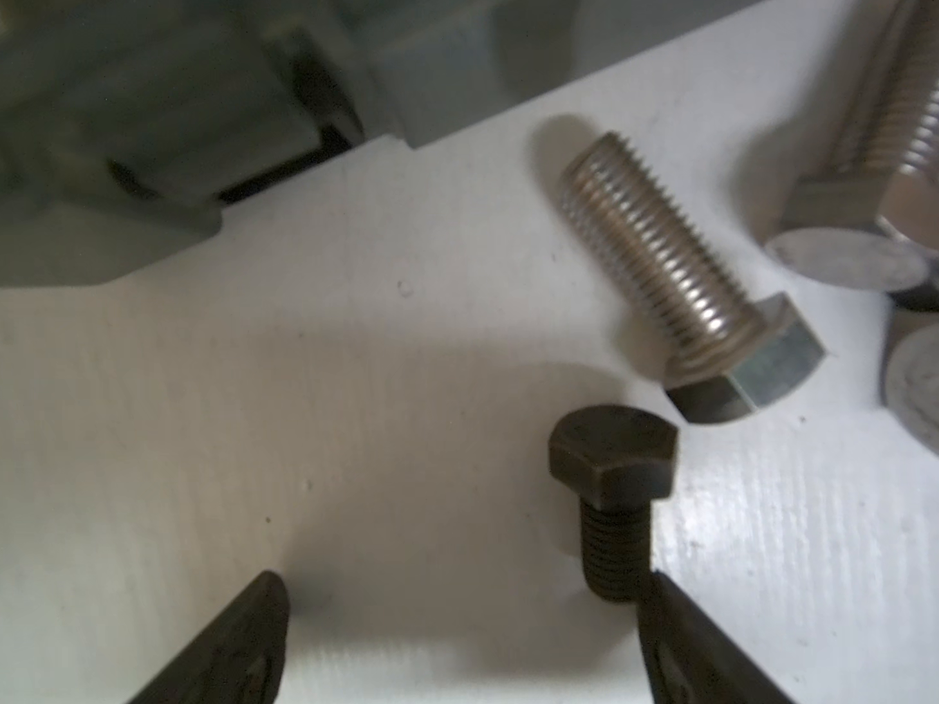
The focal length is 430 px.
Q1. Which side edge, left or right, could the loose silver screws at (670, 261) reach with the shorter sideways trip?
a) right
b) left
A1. a) right

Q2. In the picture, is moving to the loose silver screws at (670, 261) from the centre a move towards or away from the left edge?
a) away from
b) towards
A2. a) away from

